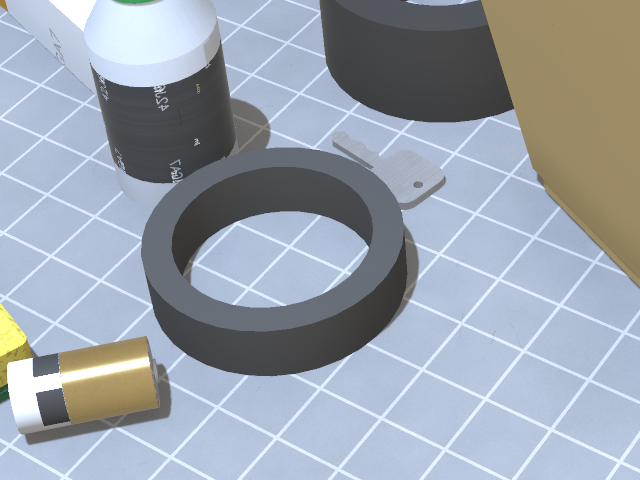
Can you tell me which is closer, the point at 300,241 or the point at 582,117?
the point at 582,117

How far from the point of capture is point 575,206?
0.615 metres

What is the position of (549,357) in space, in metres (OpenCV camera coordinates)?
(0.083, 0.042, 0.578)

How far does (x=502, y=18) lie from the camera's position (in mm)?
560

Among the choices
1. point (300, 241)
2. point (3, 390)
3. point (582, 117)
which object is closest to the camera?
point (582, 117)

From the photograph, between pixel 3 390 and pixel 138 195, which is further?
pixel 138 195

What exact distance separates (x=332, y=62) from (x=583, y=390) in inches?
8.07

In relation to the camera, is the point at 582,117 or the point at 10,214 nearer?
the point at 582,117

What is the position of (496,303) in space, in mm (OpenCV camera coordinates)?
(66, 24, 600)

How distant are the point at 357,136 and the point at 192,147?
0.079 m

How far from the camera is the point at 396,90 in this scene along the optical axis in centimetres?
67.2

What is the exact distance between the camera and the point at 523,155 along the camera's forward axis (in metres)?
0.658

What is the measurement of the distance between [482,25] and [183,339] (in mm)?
177

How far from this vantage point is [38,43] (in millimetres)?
743

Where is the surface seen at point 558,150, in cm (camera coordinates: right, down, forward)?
(8.8, -3.3, 59.2)

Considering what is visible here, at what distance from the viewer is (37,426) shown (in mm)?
562

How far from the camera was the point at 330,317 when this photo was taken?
1.868 feet

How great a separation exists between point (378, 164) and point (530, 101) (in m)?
0.089

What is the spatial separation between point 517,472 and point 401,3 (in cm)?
21.3

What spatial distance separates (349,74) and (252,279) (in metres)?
0.115

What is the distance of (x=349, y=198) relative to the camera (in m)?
0.623

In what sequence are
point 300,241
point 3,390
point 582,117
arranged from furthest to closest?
point 300,241 → point 3,390 → point 582,117

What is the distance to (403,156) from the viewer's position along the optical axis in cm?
65.8
